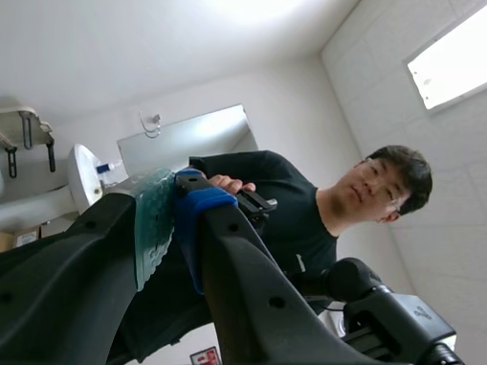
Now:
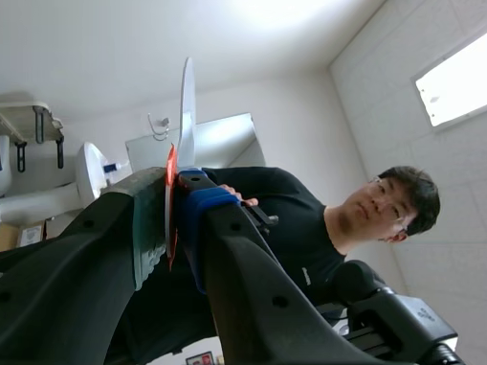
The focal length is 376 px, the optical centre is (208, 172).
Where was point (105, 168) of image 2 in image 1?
[98, 169]
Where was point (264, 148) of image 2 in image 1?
[257, 138]
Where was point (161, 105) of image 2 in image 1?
[150, 102]
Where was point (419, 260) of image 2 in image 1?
[419, 244]
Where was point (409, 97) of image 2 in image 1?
[401, 80]
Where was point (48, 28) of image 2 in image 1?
[27, 31]
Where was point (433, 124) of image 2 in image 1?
[427, 107]
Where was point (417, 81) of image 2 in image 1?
[409, 64]
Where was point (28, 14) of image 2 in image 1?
[4, 18]
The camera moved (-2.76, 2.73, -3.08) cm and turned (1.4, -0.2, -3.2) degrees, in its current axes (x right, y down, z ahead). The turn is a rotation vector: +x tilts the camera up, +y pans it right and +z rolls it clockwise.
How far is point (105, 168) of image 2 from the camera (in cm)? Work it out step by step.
In image 1: (98, 169)
Lens distortion: small
With the camera's turn undone = (98, 169) rotated by (-1.4, 0.2, 3.2) degrees = (100, 172)
Shift in x = 100 − 105 = -5 px, too small to triangulate
Estimated depth ≈ 252.3 cm
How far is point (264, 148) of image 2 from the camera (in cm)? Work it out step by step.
In image 1: (257, 138)
Lens distortion: small
With the camera's turn undone = (257, 138) rotated by (-1.4, 0.2, 3.2) degrees = (260, 150)
Shift in x = 260 − 264 = -4 px, too small to triangulate
Estimated depth ≈ 269.0 cm
